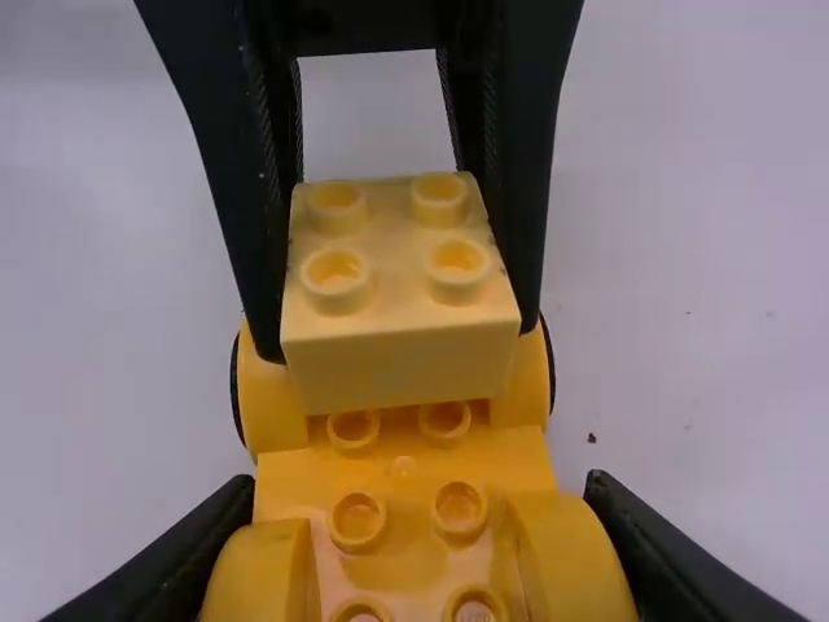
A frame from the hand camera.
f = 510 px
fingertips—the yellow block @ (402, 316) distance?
4.3 cm

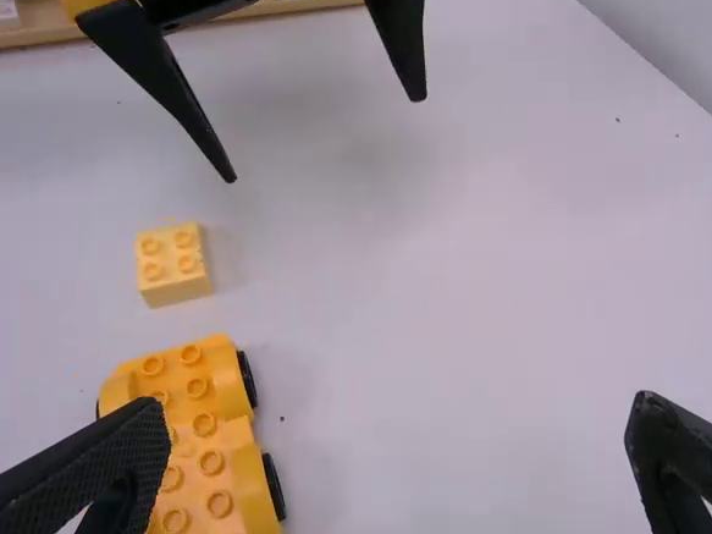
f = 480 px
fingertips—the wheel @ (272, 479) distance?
12.6 cm

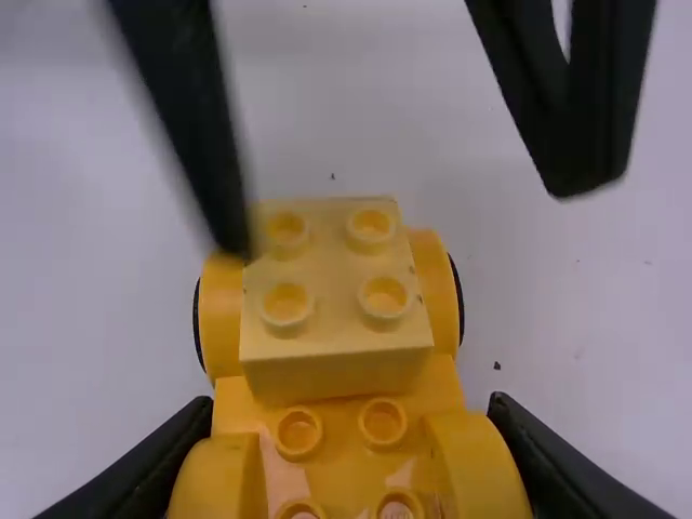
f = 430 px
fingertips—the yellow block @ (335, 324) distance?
3.2 cm

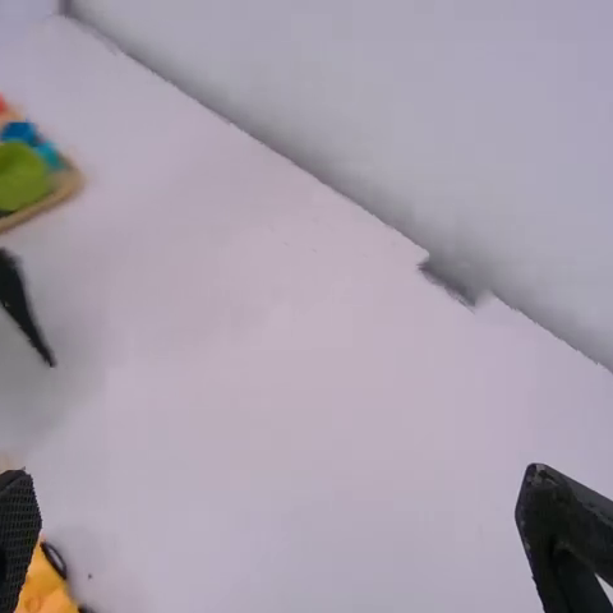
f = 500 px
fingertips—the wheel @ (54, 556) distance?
30.4 cm

